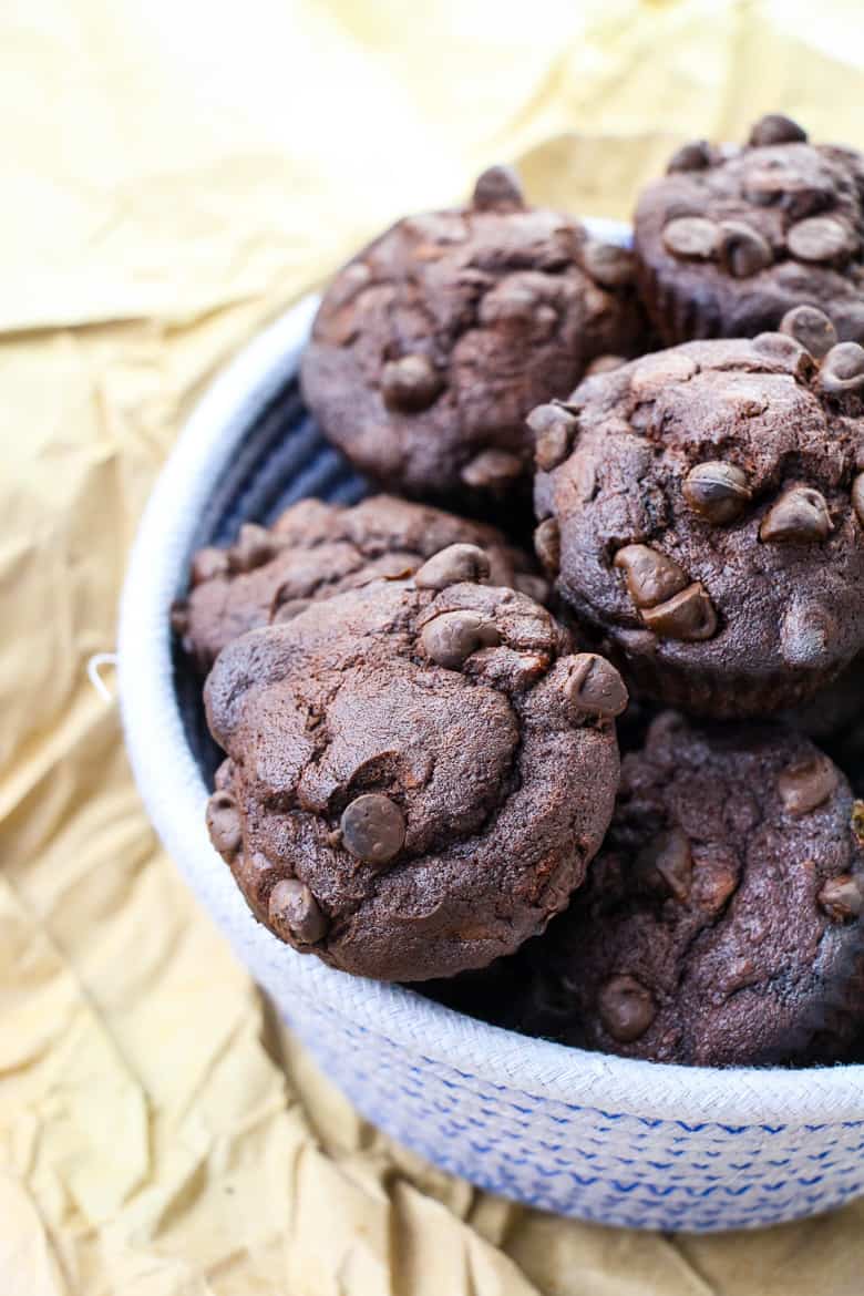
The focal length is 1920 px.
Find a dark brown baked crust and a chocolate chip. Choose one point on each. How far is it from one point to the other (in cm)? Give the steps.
Dark brown baked crust: pixel (411, 771), depth ≈ 31.3 cm
Chocolate chip: pixel (685, 616), depth ≈ 32.2 cm
Gap across the image ≈ 5.2 cm
Depth gap = 32.2 - 31.3 = 0.9 cm
Total distance = √(gap across the image² + depth gap²) = √(5.2² + 0.9²) = 5.3 cm
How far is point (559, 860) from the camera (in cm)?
31.2
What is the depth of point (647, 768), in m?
0.35
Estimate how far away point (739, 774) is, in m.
0.35
